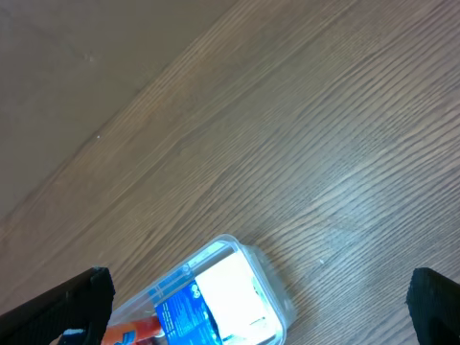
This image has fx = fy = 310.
fingertips to the container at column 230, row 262, forward component along the gripper's pointing direction only? -> 24.6 cm
fingertips to the orange tube at column 147, row 329, forward component along the gripper's pointing direction only? -> 23.2 cm
Shift the hand to face the orange tube at column 147, row 329: how much over and up or down? -> 15.6 cm to the left; 31.3 cm down
left or right of the gripper, the container? -> left
